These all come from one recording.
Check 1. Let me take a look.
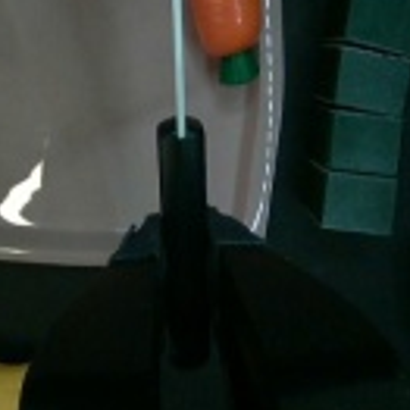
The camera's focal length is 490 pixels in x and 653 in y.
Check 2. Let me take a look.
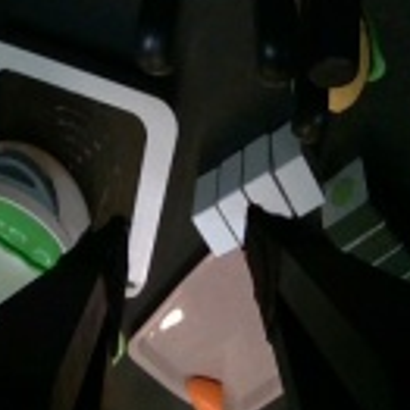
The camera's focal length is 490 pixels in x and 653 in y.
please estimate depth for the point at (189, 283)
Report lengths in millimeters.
455 millimetres
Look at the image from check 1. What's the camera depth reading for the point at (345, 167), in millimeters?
245 millimetres
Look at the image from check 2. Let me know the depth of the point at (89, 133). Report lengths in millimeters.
352 millimetres
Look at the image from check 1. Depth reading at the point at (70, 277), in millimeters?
282 millimetres
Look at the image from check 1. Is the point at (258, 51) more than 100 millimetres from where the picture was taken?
Yes
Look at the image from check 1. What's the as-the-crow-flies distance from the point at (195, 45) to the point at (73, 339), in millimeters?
200 millimetres
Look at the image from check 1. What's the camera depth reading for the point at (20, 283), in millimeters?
281 millimetres
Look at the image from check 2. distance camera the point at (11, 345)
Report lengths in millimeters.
82 millimetres
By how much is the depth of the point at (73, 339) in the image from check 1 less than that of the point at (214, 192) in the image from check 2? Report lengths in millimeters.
292 millimetres
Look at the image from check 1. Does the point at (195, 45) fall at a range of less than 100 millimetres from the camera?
No
